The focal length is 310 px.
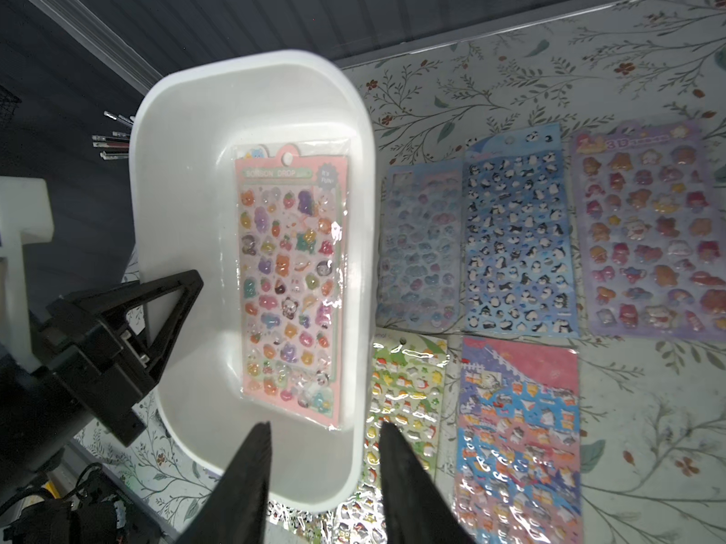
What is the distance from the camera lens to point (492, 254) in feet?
1.161

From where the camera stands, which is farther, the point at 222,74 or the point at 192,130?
the point at 192,130

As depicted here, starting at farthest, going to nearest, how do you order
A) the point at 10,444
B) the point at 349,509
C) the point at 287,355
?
the point at 349,509 → the point at 287,355 → the point at 10,444

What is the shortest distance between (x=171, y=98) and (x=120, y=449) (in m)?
0.580

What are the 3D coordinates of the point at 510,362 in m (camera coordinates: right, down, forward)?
(0.142, 0.083, 0.321)

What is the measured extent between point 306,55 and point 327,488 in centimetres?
24.0

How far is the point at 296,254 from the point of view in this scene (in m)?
0.228

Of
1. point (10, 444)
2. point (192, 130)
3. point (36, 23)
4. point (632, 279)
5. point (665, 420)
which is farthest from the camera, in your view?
point (36, 23)

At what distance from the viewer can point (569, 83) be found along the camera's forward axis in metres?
0.371

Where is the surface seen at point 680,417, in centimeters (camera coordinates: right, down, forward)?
(24.5, 10.6, 27.2)

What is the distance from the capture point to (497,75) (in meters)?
0.408

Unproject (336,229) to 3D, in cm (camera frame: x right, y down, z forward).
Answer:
(-2.0, -2.8, 21.3)

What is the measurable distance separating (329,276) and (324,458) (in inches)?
4.86

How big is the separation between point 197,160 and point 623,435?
0.402m

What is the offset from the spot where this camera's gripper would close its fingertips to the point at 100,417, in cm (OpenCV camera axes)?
(-12.4, 2.1, 4.8)

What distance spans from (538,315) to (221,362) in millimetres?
306

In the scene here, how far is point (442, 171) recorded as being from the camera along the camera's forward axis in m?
0.399

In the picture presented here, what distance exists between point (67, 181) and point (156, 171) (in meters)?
0.585

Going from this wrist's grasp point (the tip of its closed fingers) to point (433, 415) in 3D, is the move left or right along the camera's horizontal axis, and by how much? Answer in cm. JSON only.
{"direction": "right", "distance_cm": 8.1}

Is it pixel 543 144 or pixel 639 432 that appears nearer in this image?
pixel 639 432

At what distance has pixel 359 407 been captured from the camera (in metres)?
0.177

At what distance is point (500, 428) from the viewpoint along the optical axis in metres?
0.310

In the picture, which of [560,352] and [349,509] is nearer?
[560,352]

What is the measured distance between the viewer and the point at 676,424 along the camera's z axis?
0.892 ft

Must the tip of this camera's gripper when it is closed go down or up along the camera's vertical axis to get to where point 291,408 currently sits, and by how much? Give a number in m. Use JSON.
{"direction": "down", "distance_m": 0.056}

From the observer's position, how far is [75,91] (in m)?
0.546

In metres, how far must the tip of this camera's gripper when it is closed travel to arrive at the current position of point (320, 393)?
0.150
